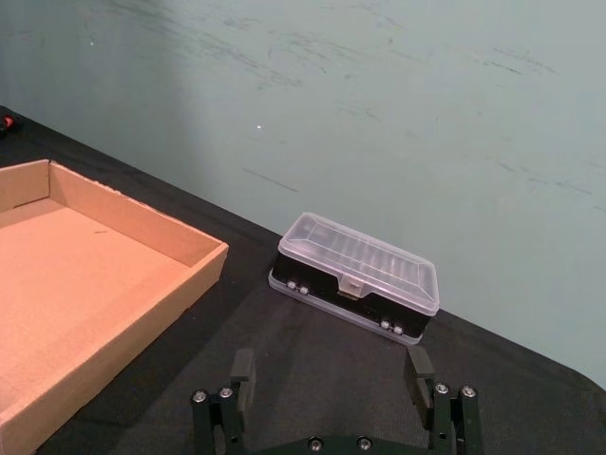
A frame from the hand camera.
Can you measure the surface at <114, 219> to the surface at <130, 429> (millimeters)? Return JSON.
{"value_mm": 208}
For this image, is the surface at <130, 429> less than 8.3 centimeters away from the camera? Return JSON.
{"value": false}
